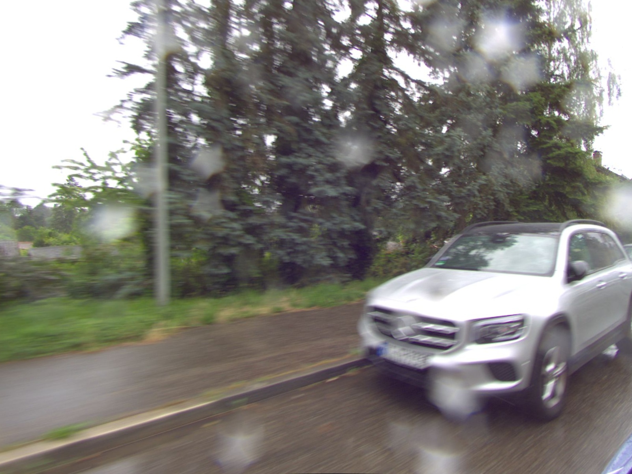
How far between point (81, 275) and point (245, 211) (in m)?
3.94

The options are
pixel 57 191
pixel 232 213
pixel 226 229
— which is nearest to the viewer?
pixel 226 229

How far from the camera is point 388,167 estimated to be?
31.6ft

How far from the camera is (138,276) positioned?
738cm

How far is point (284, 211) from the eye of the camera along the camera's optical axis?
9.39m

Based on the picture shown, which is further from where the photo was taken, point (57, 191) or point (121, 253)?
point (57, 191)

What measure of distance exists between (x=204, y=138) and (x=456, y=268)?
216 inches

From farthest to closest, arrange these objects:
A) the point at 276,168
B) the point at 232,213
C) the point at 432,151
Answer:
the point at 432,151
the point at 276,168
the point at 232,213

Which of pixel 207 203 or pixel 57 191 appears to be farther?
pixel 57 191

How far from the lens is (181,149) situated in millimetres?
7111

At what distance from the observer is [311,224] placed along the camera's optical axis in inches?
338

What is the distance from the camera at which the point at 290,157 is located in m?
8.23

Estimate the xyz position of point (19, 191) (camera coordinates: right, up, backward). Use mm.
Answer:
(-5088, 751, -7016)

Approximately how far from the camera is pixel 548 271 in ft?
12.2

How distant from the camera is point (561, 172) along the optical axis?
41.2 feet

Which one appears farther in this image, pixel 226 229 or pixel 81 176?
pixel 81 176

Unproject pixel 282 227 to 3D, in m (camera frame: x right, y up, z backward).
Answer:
(-0.78, 0.21, -9.21)

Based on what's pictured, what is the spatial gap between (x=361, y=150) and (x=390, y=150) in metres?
0.70

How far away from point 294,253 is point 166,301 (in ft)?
8.43

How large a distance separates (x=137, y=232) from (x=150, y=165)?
48.2 inches

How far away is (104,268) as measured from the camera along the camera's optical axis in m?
8.96

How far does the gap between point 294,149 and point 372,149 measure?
6.46 feet

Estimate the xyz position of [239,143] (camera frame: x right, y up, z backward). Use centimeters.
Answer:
(-150, 177, -777)
